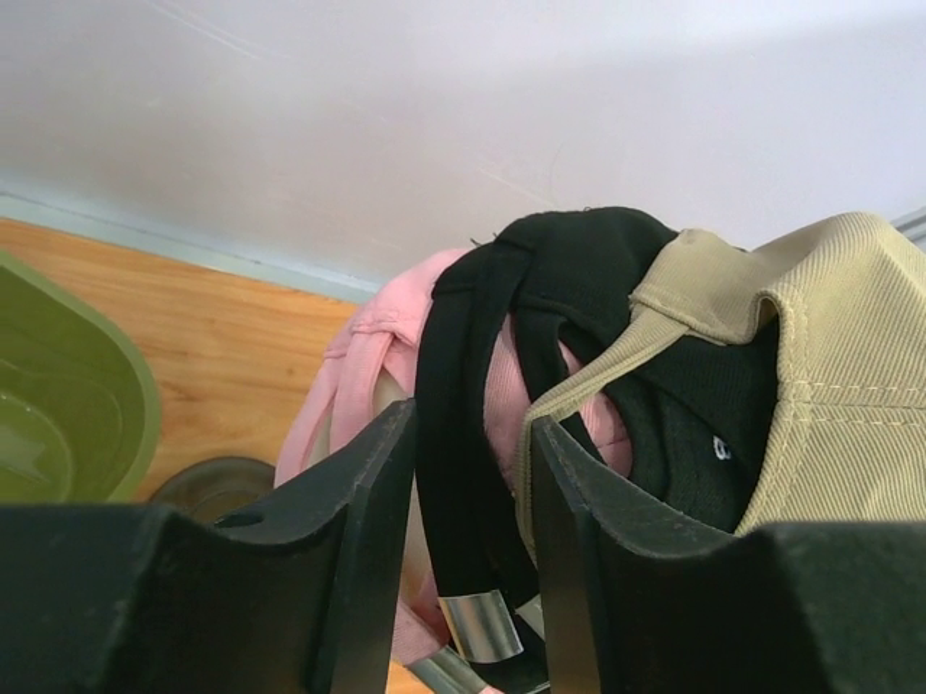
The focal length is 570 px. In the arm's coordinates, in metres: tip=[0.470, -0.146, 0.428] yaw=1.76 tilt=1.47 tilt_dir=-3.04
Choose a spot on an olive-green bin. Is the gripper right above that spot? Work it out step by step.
Olive-green bin: at (78, 391)
Spot straight below the gripper: (453, 429)
Offset right in the picture ≈ -0.074 m
Offset up in the picture ≈ 0.106 m
Picture right, in the arm's axes = (cos(yaw), sin(yaw)) = (cos(1.76), sin(1.76)) = (-0.188, 0.982)
Picture up, in the arm's axes = (-sin(yaw), cos(yaw)) = (-0.982, -0.188)
Move = offset right · picture right + offset up · picture up = -0.074 · (-0.188, 0.982) + 0.106 · (-0.982, -0.188) = (-0.090, -0.093) m
New position = tip + move = (0.470, -0.146) + (-0.090, -0.093) = (0.380, -0.239) m
Distance to move = √((-0.090)² + (-0.093)²) = 0.129 m
Lined up (within 0.02 m)? 0.129 ≥ 0.02, so no
